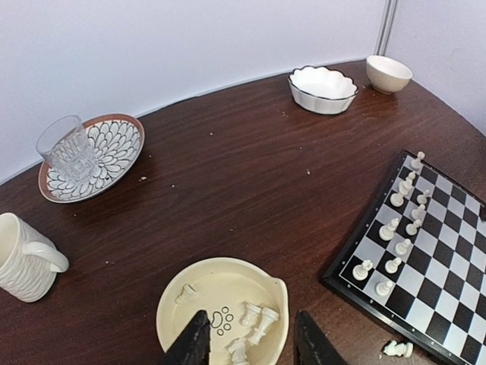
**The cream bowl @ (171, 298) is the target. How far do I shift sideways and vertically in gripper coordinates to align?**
The gripper should go 8.3 cm to the left and 11.4 cm down.

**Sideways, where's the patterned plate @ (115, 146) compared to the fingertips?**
Maybe 24.4 cm to the left.

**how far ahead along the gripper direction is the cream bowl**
10.7 cm in the pointing direction.

